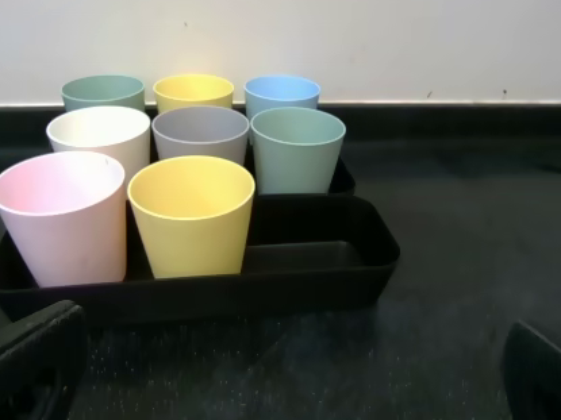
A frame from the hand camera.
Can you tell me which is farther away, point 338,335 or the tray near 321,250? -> the tray near 321,250
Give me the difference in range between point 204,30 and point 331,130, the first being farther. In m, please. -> 0.070 metres
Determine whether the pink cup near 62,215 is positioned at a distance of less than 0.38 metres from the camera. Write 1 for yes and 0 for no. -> 1
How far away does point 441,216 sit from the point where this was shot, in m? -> 0.405 metres
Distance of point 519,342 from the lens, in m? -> 0.085 metres
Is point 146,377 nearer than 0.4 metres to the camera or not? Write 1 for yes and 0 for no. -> 1
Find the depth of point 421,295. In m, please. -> 0.321 metres
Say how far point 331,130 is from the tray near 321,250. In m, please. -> 0.101 metres
